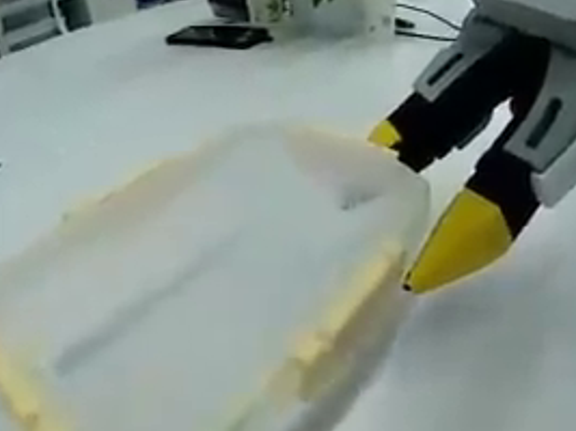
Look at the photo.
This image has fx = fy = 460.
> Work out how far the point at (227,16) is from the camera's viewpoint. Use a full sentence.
The camera sees the point at (227,16) at a depth of 82.3 cm.
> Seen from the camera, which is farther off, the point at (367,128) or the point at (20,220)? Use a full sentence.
Ranking the point at (367,128) and the point at (20,220) by depth, the farther comes out as the point at (367,128).
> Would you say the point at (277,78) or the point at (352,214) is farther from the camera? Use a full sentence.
Between the point at (352,214) and the point at (277,78), the one that lies farther from the camera is the point at (277,78).
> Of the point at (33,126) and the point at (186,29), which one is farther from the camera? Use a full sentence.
As for the point at (186,29) and the point at (33,126), the farther away is the point at (186,29).
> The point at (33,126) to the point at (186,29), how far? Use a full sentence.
The distance separating the point at (33,126) and the point at (186,29) is roughly 40.1 cm.
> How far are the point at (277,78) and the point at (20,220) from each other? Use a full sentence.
A string stretched from the point at (277,78) to the point at (20,220) would measure 34.1 cm.
